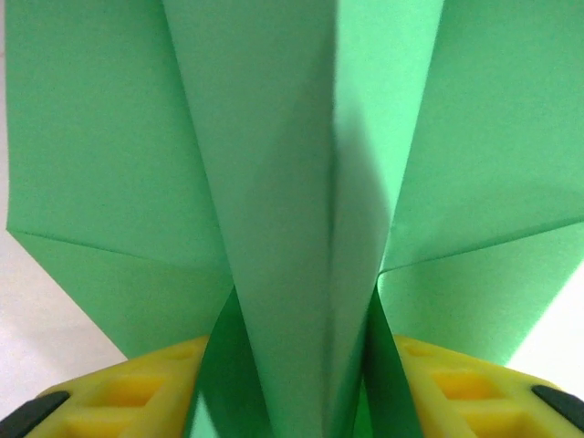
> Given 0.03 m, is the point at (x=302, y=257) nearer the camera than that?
No
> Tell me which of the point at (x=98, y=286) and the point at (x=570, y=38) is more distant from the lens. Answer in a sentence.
Of the point at (x=98, y=286) and the point at (x=570, y=38), the one with the larger depth is the point at (x=98, y=286).
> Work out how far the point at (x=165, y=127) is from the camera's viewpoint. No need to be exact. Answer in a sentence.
From the viewpoint of this photo, the point at (x=165, y=127) is 0.09 m away.
